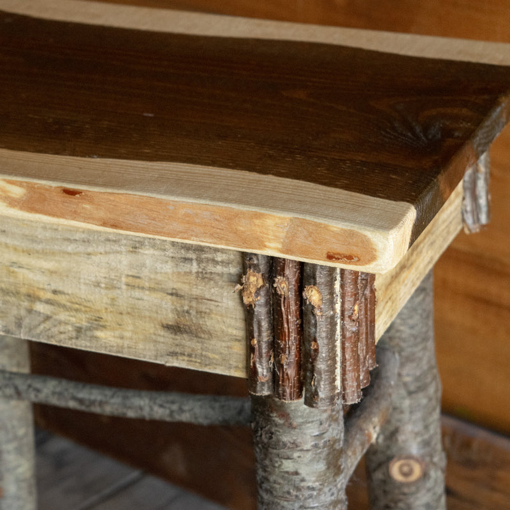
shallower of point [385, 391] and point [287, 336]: Point [287, 336]
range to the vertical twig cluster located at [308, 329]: 0.915 m
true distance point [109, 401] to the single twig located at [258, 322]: 0.411 m
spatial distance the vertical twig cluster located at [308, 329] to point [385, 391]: 0.328 m
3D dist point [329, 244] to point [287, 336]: 0.118 m
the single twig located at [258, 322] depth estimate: 0.931 m
